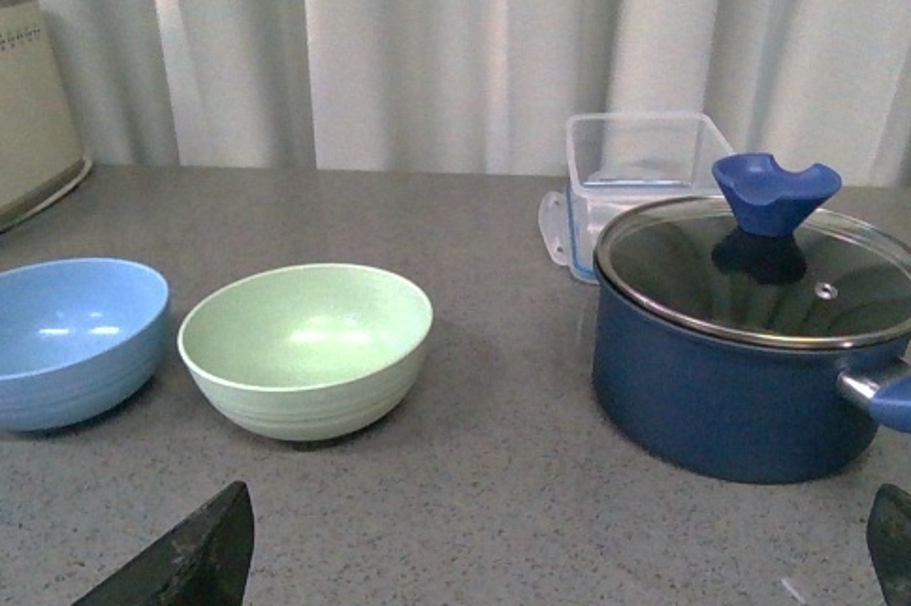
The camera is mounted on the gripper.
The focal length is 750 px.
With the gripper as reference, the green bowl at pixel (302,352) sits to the left.
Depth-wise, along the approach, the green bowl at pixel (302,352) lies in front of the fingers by 31.5 cm.
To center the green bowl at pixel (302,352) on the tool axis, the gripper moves 12.1 cm left and 17.0 cm down.
